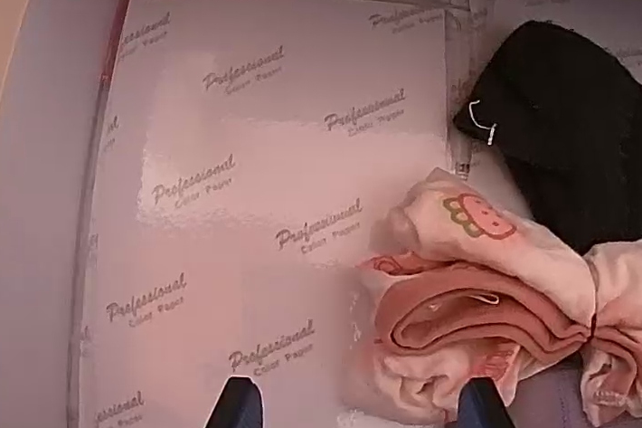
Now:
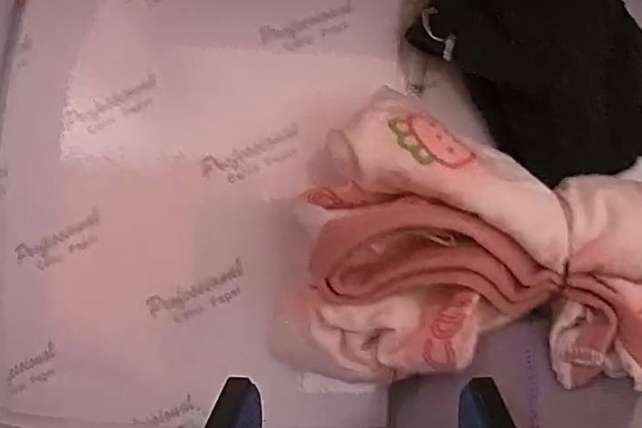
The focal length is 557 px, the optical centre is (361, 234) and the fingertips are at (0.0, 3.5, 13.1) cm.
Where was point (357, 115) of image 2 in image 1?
[414, 193]
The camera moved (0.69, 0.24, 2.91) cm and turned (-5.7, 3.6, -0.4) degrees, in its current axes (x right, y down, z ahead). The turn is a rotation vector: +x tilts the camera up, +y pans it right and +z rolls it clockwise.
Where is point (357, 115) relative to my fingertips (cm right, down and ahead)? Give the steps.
Match in image 1: (414, 193)
Lens distortion: too large to triangulate
Estimated depth ≈ 17.1 cm
Right of the camera = (x − centre x) × depth / focal length = (357 − 361) × 17.1 / 557 = -0.1 cm
Down from the camera = (y − centre y) × depth / focal length = (115 − 234) × 17.1 / 557 = -3.7 cm
From the fingertips = (right, down, depth) − fingertips = (-0.1, -3.7, 17.1) − (0.0, 3.5, 13.1) = (-0.1, -7.2, 4.0) cm
Between the fingers? no
